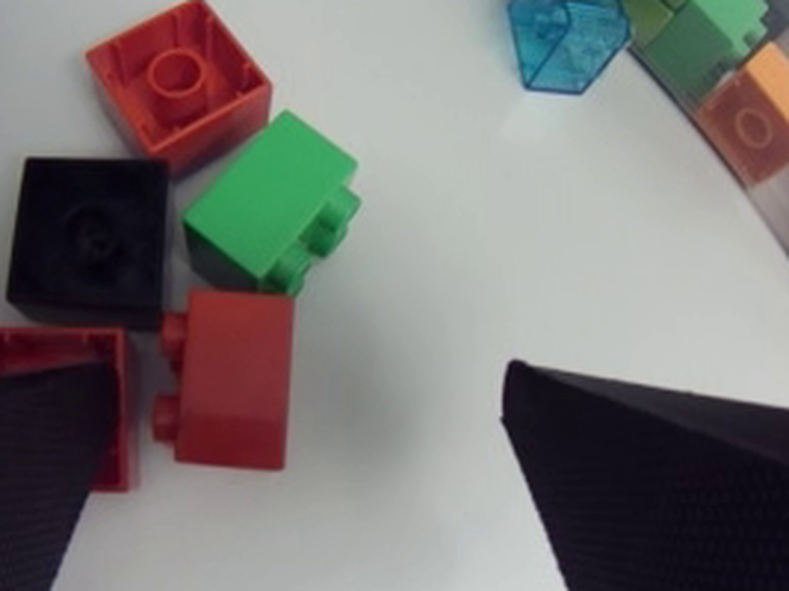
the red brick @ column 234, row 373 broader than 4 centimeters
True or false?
false
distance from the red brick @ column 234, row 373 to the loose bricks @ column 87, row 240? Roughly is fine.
About 4 centimeters.
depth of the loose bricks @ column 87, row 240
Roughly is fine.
Depth: 13 centimeters.
